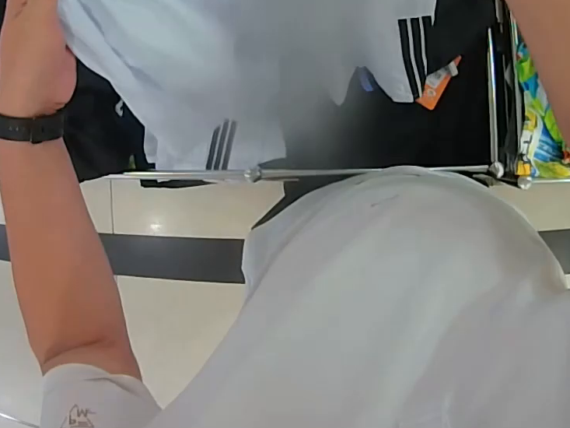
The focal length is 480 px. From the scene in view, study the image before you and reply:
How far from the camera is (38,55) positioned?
0.941 ft

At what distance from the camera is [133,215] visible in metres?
1.729

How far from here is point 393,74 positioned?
19.87 inches

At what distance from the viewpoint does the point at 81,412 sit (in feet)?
0.984

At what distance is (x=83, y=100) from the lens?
0.733m

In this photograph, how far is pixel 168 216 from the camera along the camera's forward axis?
1691 millimetres

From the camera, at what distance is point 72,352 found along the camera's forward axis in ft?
1.217

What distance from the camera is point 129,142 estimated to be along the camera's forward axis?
2.697 feet

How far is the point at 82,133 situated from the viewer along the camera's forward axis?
0.734 m
